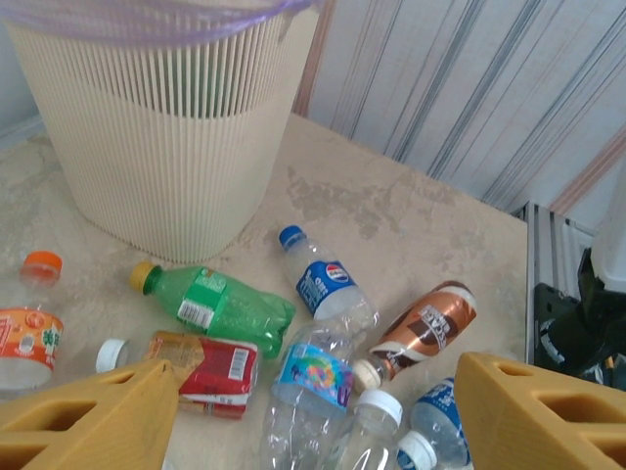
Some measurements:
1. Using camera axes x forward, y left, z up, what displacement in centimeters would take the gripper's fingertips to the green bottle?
(25.2, 8.5, -3.2)
